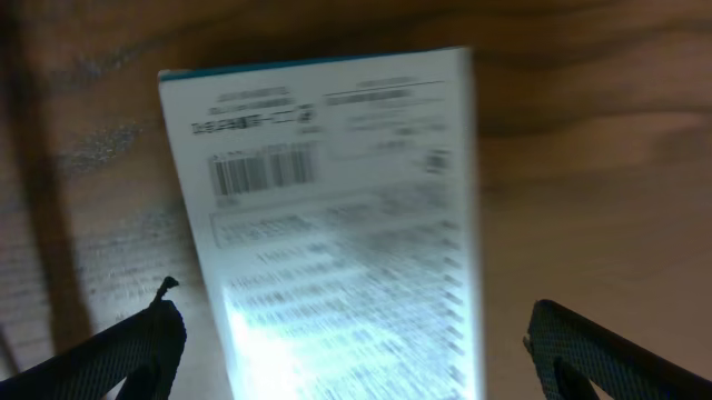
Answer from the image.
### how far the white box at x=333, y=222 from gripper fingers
3 cm.

